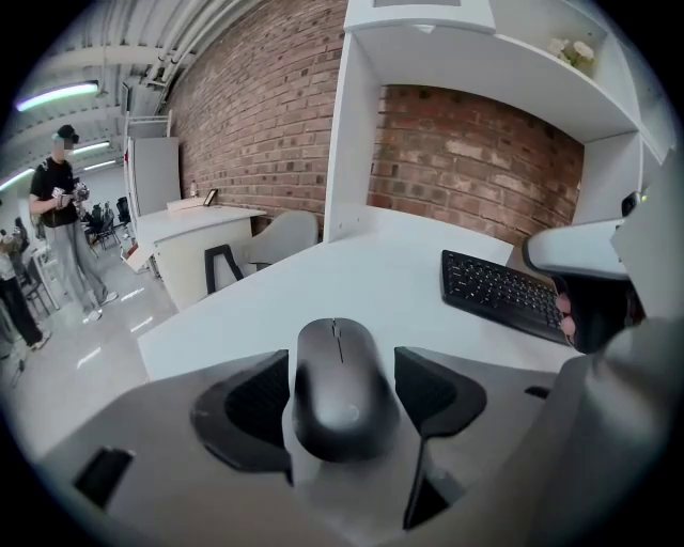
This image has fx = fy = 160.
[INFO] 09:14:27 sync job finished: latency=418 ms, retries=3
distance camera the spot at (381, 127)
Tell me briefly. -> About 44.9 centimetres.
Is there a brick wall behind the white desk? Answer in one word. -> Yes
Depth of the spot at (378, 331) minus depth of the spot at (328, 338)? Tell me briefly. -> Looks like 5.2 centimetres.
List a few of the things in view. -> Mouse, keyboard, desk, shelf, chair, brick wall, people
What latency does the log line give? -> 418 ms
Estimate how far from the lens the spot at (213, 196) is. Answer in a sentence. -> The depth is 98.5 centimetres.
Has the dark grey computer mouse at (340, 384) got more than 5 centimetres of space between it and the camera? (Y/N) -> Y
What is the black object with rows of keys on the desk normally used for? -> Typing on a computer
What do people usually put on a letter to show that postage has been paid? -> A stamp
